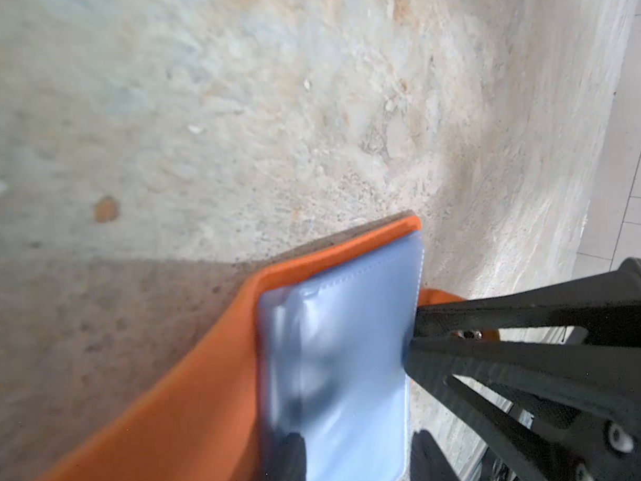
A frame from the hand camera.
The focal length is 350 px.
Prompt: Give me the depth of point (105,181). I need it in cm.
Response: 5.8 cm.

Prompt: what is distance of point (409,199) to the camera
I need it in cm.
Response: 12.1 cm.

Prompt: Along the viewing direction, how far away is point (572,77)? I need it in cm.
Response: 26.0 cm.

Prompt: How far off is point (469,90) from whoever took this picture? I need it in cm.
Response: 13.8 cm.

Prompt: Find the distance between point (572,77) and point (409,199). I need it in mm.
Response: 242 mm.

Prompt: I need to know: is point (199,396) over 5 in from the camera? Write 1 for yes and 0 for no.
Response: 0

